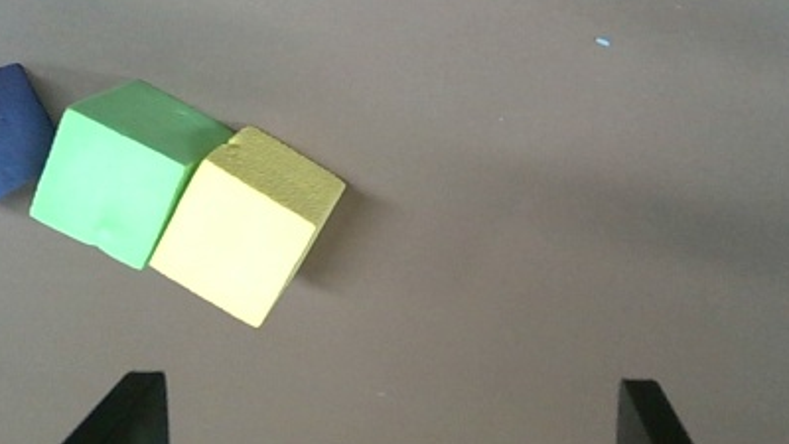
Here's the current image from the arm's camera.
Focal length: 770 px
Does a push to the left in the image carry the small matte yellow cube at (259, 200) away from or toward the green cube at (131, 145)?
Toward.
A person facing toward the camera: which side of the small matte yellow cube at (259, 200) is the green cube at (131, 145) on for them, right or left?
Right.
